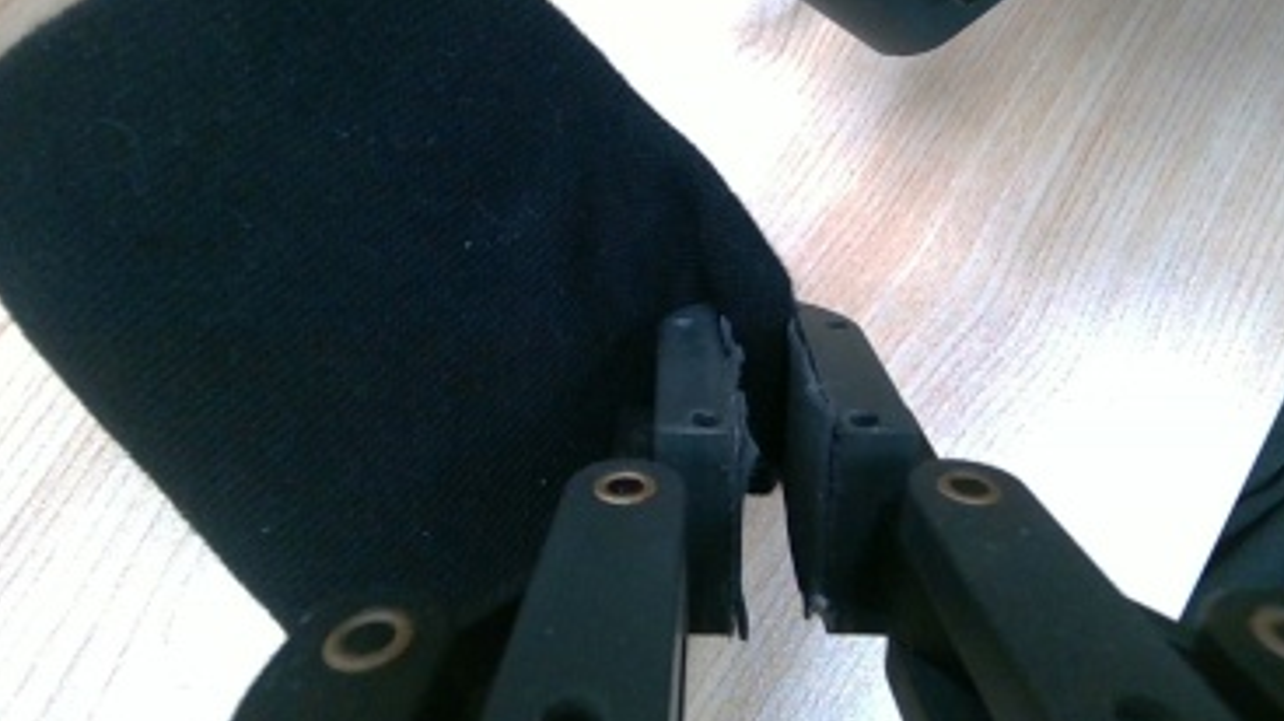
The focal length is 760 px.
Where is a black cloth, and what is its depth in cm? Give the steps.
Pixel: (337, 257)
Edge pixels: (144, 463), (606, 67)
Size in the image = sqrt((606 - 144)**2 + (463 - 67)**2) = 608 px
Real size ~ 7.1 cm
Distance = focal length * real size / size in the image = 760 * 7.1 / 608 = 8.9 cm
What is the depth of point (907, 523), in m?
0.066
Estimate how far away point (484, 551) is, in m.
0.087
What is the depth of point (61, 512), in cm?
11.5
